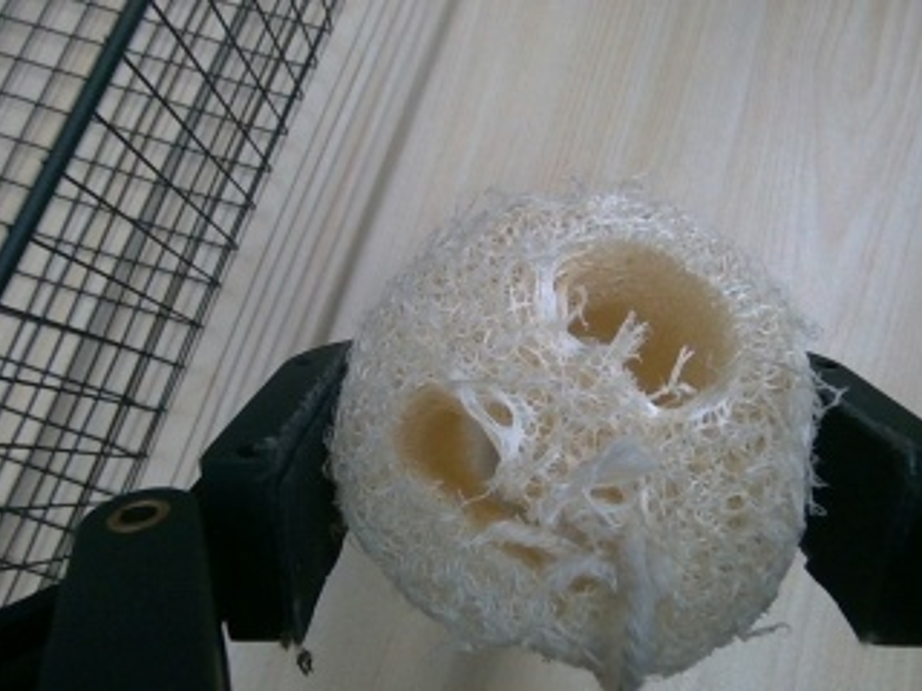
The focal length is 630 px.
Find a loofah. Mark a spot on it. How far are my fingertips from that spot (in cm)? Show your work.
Where the fingertips would meet: at (554, 387), depth ≈ 11.4 cm
Loofah: at (574, 416), depth ≈ 7.2 cm
Forward = object depth − fingertip depth = 7.2 − 11.4 = -4.2 cm
Right of the fingertips ≈ -0.1 cm
Down from the fingertips ≈ 0.1 cm
Total distance = √(forward² + right² + down²) = √((-4.2)² + (-0.1)² + 0.1²) = 4.2 cm
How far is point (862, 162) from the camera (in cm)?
19.9
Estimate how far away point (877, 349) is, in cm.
18.7
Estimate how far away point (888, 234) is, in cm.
19.5
